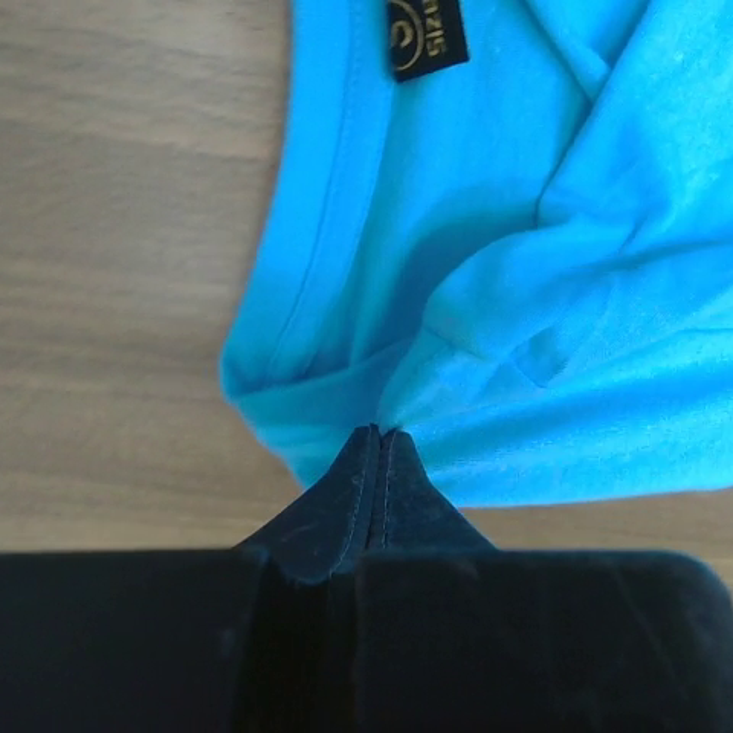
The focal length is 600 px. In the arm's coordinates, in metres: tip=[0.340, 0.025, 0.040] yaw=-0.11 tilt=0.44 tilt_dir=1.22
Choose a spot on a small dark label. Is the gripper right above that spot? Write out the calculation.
Small dark label: pixel (428, 45)
Going straight down, the gripper lands at: (380, 415)
Offset right in the picture ≈ 0.013 m
Offset up in the picture ≈ 0.088 m
Picture right, in the arm's axes = (cos(yaw), sin(yaw)) = (cos(-0.11), sin(-0.11)) = (0.994, -0.110)
Picture up, in the arm's axes = (-sin(yaw), cos(yaw)) = (0.110, 0.994)
Move = offset right × picture right + offset up × picture up = 0.013 × (0.994, -0.110) + 0.088 × (0.110, 0.994) = (0.023, 0.086) m
New position = tip + move = (0.340, 0.025) + (0.023, 0.086) = (0.363, 0.111) m
Distance to move = √(0.023² + 0.086²) = 0.089 m
Lined up (within 0.02 m)? 0.089 ≥ 0.02, so no
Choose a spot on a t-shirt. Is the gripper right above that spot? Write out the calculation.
T-shirt: pixel (584, 255)
Going straight down, the gripper lands at: (380, 415)
Offset right in the picture ≈ 0.056 m
Offset up in the picture ≈ 0.038 m
Picture right, in the arm's axes = (cos(yaw), sin(yaw)) = (cos(-0.11), sin(-0.11)) = (0.994, -0.110)
Picture up, in the arm's axes = (-sin(yaw), cos(yaw)) = (0.110, 0.994)
Move = offset right × picture right + offset up × picture up = 0.056 × (0.994, -0.110) + 0.038 × (0.110, 0.994) = (0.060, 0.032) m
New position = tip + move = (0.340, 0.025) + (0.060, 0.032) = (0.400, 0.057) m
Distance to move = √(0.060² + 0.032²) = 0.068 m
Lined up (within 0.02 m)? 0.068 ≥ 0.02, so no
